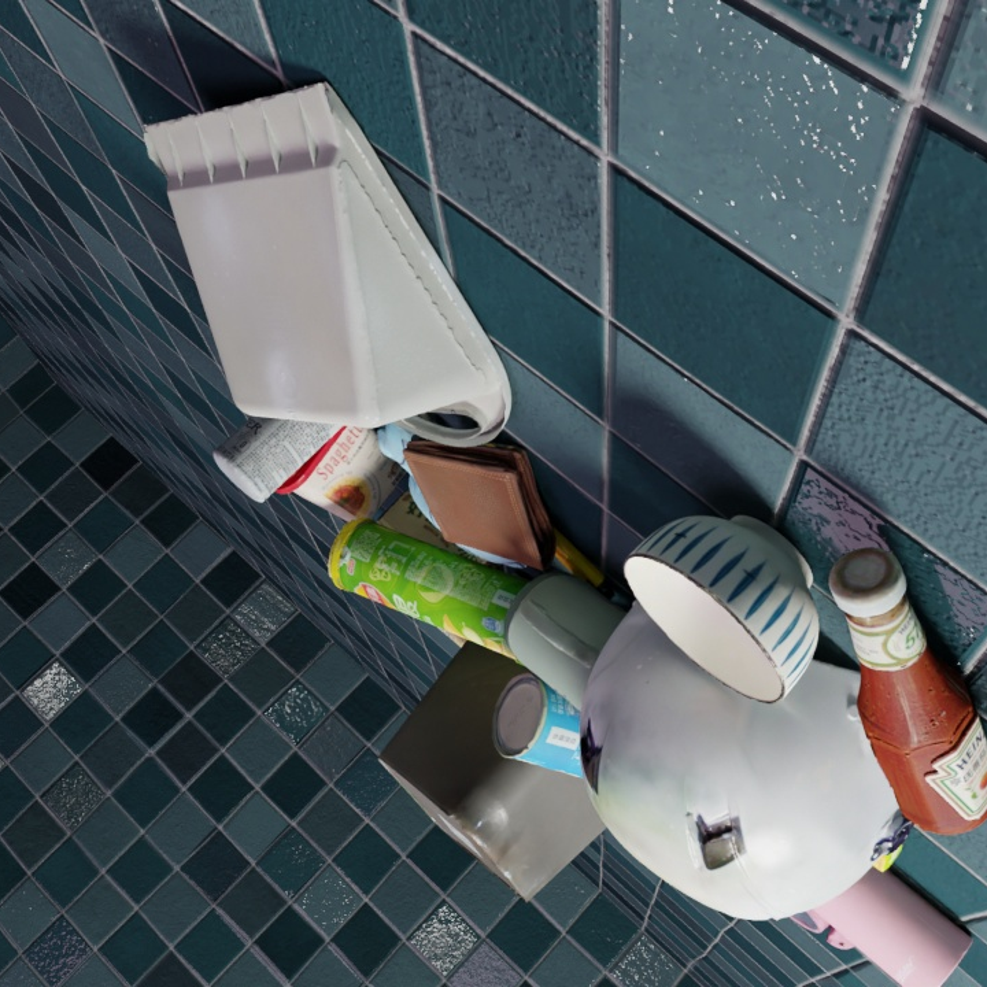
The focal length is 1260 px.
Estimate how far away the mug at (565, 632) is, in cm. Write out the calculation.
Edge pixels: (513, 601), (598, 655)
True size across the view ≈ 7.7 cm
Size in the image = √((598 - 513)² + (655 - 601)²) = 101 px
Distance from the camera = focal length × true size / size in the image = 1260 × 7.7 / 101 = 96.1 cm
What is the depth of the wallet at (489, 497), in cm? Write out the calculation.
Edge pixels: (404, 448), (549, 567)
True size across the view ≈ 14.5 cm
Size in the image = √((549 - 404)² + (567 - 448)²) = 188 px
Distance from the camera = focal length × true size / size in the image = 1260 × 14.5 / 188 = 97.2 cm
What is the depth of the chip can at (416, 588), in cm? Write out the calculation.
Edge pixels: (331, 548), (508, 615)
True size across the view ≈ 17.0 cm
Size in the image = √((508 - 331)² + (615 - 548)²) = 189 px
Distance from the camera = focal length × true size / size in the image = 1260 × 17.0 / 189 = 113.3 cm
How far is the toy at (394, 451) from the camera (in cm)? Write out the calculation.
Edge pixels: (383, 425), (507, 567)
True size across the view ≈ 16.1 cm
Size in the image = √((507 - 383)² + (567 - 425)²) = 189 px
Distance from the camera = focal length × true size / size in the image = 1260 × 16.1 / 189 = 107.3 cm
